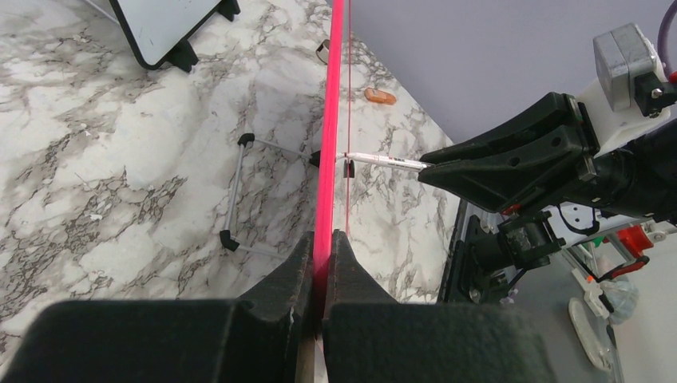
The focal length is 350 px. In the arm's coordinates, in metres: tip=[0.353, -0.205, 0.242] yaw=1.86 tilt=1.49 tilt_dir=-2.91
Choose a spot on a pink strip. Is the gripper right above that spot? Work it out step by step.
Pink strip: pixel (327, 155)
Where the gripper would land: (184, 337)
Gap right in the image ~ -0.019 m (as if seen from straight overhead; perspective puts the point's pixel right of the landing spot)
Gap up in the image ~ 0.016 m
Image right, in the arm's axes = (cos(yaw), sin(yaw)) = (cos(1.86), sin(1.86)) = (-0.285, 0.958)
Image up, in the arm's axes = (-sin(yaw), cos(yaw)) = (-0.958, -0.285)
Move = gap right * image right + gap up * image up = -0.019 * (-0.285, 0.958) + 0.016 * (-0.958, -0.285) = (-0.010, -0.023) m
New position = tip + move = (0.353, -0.205) + (-0.010, -0.023) = (0.343, -0.228) m
Distance to move = sqrt((-0.010)**2 + (-0.023)**2) = 0.025 m
Lined up (within 0.02 m)? 0.025 >= 0.02, so no
